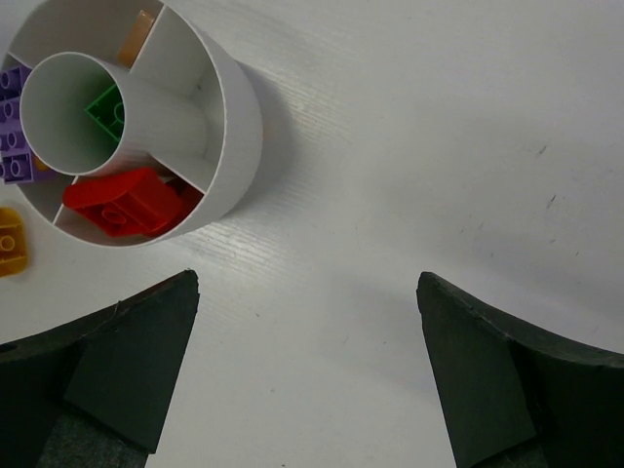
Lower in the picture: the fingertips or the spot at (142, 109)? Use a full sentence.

The fingertips are lower in the picture.

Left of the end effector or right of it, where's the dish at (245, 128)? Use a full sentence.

To bring the tool in line with the dish at (245, 128), nudge it left.

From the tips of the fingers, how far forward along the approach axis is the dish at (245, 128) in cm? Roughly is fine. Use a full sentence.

Depth-wise, along the approach, the dish at (245, 128) lies in front of the fingers by 12cm.

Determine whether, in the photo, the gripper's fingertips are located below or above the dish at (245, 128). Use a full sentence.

In the photo, the gripper's fingertips are below the dish at (245, 128).

